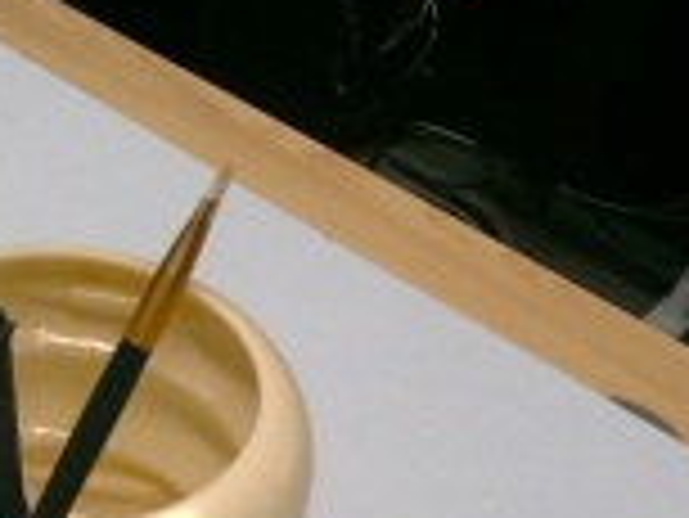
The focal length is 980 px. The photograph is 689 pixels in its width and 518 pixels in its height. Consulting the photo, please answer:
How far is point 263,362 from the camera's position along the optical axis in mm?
201

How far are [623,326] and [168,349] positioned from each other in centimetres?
29.0

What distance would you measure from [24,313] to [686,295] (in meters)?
1.58

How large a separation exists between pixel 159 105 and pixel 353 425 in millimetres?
264

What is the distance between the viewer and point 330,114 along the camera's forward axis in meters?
1.78

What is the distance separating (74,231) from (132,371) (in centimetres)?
19.4

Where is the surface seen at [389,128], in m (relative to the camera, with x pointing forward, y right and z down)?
(2.010, 0.086, -0.260)

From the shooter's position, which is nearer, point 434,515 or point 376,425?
point 434,515

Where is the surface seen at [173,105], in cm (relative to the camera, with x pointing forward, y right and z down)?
(53.7, -9.4, -8.3)

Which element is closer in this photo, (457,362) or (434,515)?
(434,515)

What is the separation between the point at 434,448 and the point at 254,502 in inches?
6.64

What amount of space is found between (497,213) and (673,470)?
1.56 m

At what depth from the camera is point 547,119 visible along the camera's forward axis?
1.84m

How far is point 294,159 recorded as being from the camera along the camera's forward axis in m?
0.52

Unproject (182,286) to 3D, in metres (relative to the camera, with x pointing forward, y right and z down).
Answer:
(0.218, -0.037, 0.006)

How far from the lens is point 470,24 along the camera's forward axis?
2.03m

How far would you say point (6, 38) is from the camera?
55.7 centimetres

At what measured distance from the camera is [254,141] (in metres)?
0.53

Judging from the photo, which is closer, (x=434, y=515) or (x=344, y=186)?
(x=434, y=515)

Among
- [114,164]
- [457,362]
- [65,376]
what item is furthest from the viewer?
[114,164]

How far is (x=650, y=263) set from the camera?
6.237 feet

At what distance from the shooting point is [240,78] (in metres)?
1.68

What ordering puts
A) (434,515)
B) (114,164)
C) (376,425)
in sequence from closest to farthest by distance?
(434,515)
(376,425)
(114,164)
